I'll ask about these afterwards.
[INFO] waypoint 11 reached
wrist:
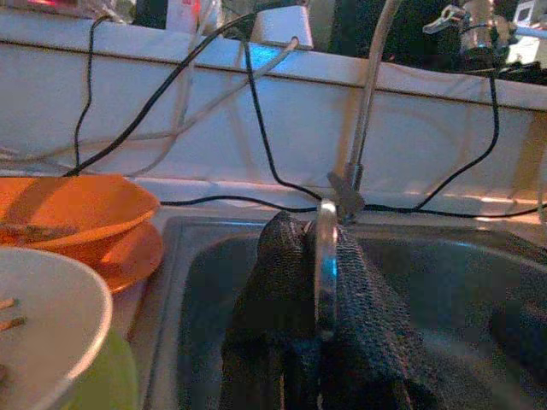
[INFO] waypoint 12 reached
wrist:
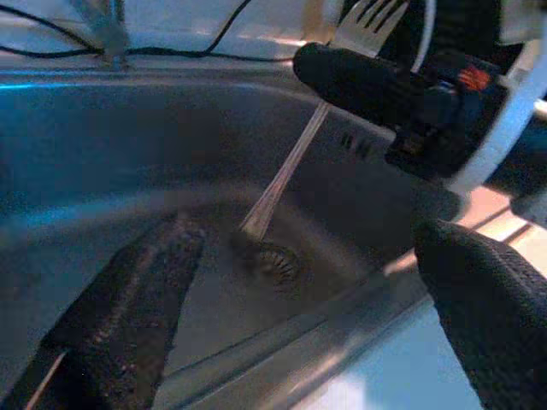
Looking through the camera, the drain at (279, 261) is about 466 millimetres away.
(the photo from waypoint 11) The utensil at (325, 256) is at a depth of 65 millimetres.
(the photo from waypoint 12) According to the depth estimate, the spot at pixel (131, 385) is 62 millimetres from the camera.
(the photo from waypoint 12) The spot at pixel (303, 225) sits 509 millimetres from the camera.
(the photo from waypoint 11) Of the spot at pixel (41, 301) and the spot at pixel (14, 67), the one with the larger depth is the spot at pixel (14, 67).
